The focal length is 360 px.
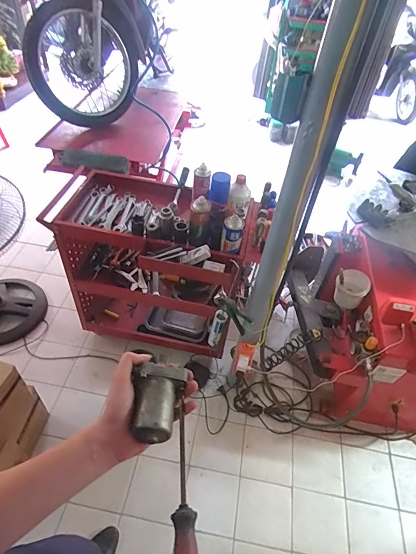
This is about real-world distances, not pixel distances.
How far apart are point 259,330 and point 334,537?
0.750 metres

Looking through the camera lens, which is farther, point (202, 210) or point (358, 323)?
point (358, 323)

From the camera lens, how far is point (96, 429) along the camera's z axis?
43.2 centimetres

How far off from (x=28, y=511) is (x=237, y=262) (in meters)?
0.877

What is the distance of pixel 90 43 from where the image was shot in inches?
58.62

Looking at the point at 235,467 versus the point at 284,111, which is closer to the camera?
the point at 284,111

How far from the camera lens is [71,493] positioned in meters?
0.413

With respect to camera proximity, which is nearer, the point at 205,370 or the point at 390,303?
the point at 390,303

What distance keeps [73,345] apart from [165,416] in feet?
4.191

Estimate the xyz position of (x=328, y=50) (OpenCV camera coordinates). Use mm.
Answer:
(216, -405, 642)

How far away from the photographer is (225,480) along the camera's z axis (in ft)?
4.336

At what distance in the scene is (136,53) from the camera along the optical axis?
164.3cm

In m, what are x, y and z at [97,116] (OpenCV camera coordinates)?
(-0.499, -0.728, 1.622)

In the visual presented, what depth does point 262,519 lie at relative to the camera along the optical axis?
4.108ft

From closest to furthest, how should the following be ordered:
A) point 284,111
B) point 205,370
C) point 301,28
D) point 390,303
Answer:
point 284,111, point 390,303, point 205,370, point 301,28

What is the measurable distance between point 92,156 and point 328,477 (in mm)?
1566

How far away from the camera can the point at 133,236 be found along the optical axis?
1.186 m

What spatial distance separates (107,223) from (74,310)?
65.0cm

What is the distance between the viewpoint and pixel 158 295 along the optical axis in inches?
55.93

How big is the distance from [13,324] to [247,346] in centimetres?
101.5

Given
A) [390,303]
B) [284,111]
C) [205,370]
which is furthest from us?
[205,370]

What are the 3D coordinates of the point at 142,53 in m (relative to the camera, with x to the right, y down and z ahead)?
(-0.302, -1.032, 1.659)

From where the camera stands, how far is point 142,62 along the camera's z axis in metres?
1.695
